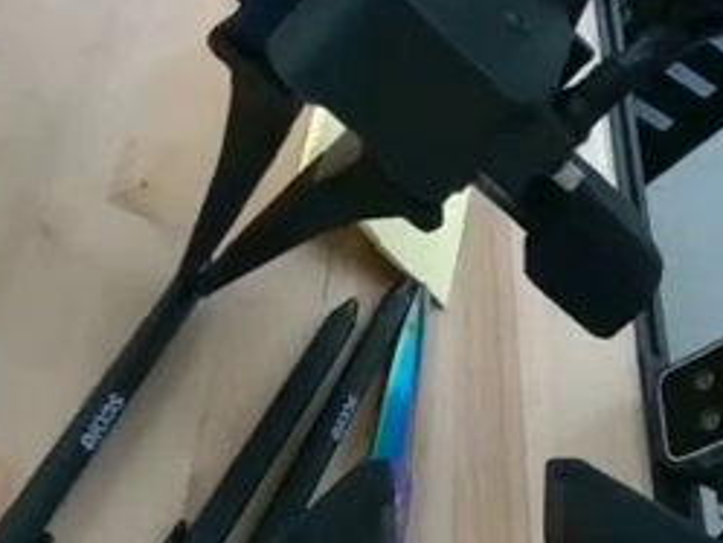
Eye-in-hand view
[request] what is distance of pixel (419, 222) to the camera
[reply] 24.3 cm.
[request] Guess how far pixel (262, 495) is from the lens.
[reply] 26.7 cm.
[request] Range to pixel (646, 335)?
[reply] 41.3 cm.
